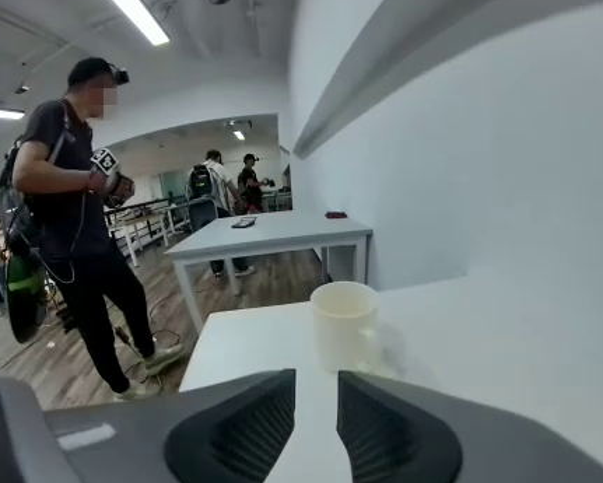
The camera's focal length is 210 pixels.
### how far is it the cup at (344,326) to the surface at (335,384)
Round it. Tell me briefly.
I'd say 3 inches.

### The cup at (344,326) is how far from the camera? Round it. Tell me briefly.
Depth: 8 inches.

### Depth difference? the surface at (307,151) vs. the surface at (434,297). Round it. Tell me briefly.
I'd say 84 inches.

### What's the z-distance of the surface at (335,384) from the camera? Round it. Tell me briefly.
The camera is 8 inches from the surface at (335,384).

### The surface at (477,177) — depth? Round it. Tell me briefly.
About 14 inches.

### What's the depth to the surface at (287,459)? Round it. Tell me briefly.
5 inches from the camera.

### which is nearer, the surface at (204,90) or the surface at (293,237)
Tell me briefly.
The surface at (293,237).

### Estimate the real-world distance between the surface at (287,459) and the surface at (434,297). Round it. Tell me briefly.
About 14 inches, straight-line.

